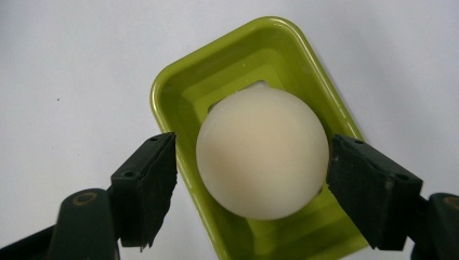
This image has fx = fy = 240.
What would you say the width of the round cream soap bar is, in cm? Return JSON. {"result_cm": 6.3}
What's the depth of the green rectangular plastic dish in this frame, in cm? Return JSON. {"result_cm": 14.4}
